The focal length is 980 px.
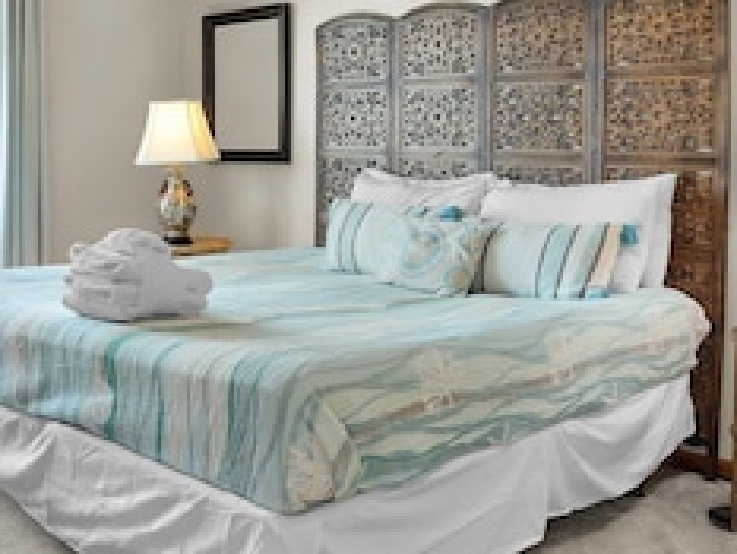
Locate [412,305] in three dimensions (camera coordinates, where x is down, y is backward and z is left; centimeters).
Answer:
(9, -337, -14)

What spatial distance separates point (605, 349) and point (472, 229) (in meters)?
0.74

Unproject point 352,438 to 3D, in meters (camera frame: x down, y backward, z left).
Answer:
(0.37, -2.38, 0.05)

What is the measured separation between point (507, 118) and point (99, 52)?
8.52 feet

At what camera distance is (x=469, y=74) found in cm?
454

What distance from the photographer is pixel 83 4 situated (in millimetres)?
5490

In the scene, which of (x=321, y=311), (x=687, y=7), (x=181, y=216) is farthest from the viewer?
(x=181, y=216)

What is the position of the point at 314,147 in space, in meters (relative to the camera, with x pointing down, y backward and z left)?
(-0.72, -5.32, 0.30)

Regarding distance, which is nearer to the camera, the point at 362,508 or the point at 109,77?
the point at 362,508

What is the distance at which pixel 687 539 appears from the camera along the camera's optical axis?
333 cm

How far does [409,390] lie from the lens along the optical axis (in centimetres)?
257

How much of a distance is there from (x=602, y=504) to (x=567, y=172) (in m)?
1.37

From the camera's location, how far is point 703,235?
387 centimetres

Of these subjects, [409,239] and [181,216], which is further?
[181,216]

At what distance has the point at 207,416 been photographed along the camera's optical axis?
2.43 m

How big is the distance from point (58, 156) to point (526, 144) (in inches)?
108

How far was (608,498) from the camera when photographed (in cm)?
343

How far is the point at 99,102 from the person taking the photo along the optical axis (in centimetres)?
566

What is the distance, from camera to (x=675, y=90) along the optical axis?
3898 mm

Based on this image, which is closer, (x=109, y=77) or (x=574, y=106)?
(x=574, y=106)

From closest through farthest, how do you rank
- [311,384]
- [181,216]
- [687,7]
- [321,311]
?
[311,384], [321,311], [687,7], [181,216]

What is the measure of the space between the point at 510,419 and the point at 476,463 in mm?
186

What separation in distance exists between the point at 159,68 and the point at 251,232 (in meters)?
1.22
